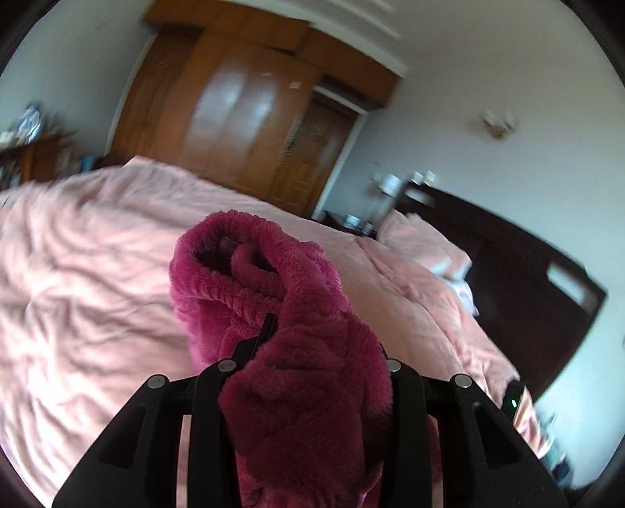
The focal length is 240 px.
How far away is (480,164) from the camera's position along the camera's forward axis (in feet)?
4.06

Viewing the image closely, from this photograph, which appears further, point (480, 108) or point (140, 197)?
point (480, 108)

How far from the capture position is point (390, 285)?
3.773ft

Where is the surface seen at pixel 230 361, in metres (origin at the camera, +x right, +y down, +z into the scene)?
(-0.029, 0.038, 0.080)

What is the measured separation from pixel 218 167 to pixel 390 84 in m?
2.43

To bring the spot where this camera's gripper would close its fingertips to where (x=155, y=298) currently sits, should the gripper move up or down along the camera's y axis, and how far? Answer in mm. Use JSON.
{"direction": "down", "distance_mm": 44}

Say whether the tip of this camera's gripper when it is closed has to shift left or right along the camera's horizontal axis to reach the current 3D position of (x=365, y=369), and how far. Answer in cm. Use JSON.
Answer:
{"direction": "right", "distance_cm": 1.8}

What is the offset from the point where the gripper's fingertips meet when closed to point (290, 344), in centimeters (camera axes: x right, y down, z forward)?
(-0.6, -0.7, -5.7)

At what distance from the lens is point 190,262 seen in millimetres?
131

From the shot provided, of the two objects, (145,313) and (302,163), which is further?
(302,163)

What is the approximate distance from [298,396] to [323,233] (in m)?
1.52

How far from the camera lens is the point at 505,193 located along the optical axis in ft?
3.39

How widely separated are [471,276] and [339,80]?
2.63 m

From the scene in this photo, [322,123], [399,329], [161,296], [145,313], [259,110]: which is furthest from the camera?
[322,123]

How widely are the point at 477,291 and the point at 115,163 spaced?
4475 millimetres

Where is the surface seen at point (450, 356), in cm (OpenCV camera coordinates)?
(48.7, 34.1, 67.8)

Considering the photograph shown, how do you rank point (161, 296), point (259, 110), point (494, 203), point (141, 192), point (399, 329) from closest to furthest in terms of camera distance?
point (161, 296)
point (399, 329)
point (141, 192)
point (494, 203)
point (259, 110)

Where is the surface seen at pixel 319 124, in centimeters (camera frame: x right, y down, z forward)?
(15.8, -206.3, 330.4)

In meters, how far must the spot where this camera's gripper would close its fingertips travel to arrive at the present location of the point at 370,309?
0.63

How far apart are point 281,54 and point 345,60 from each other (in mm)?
789

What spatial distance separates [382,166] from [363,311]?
2.17m

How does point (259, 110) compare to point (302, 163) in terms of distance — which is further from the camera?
point (302, 163)

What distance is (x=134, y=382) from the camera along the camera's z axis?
241 millimetres

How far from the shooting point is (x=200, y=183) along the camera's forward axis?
1392 mm

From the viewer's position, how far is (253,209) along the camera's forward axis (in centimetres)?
135.0

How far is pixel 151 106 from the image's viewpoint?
2.37m

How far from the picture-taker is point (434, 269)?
3.888 ft
